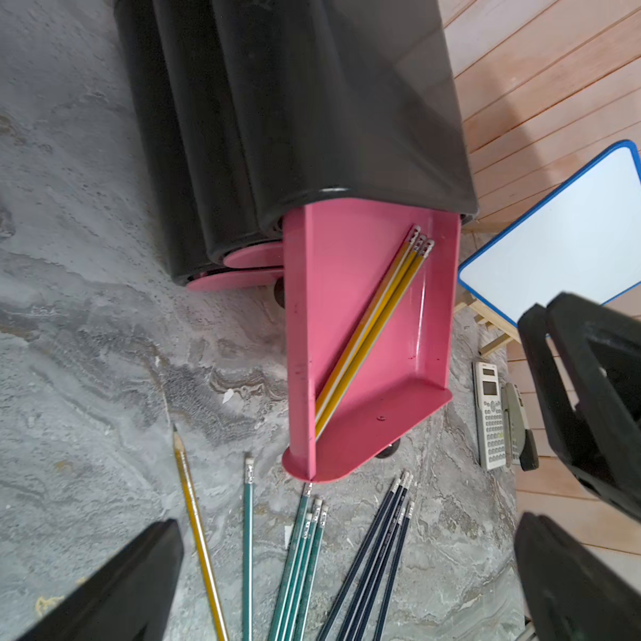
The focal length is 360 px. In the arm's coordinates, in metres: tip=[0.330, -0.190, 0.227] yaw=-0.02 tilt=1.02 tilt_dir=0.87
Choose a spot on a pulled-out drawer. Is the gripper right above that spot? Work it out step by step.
Pulled-out drawer: pixel (327, 277)
Going straight down, the gripper lands at: (119, 472)
Error right in the picture ≈ 0.073 m
Error up in the picture ≈ 0.114 m
Picture right, in the arm's axes = (cos(yaw), sin(yaw)) = (cos(-0.02), sin(-0.02)) = (1.000, -0.020)
Picture up, in the arm's axes = (-sin(yaw), cos(yaw)) = (0.020, 1.000)
Move = error right · picture right + error up · picture up = 0.073 · (1.000, -0.020) + 0.114 · (0.020, 1.000) = (0.075, 0.113) m
Goal = tip + move = (0.330, -0.190) + (0.075, 0.113) = (0.405, -0.077) m
Distance to move = √(0.075² + 0.113²) = 0.136 m
Lined up (within 0.02 m)? 0.136 ≥ 0.02, so no
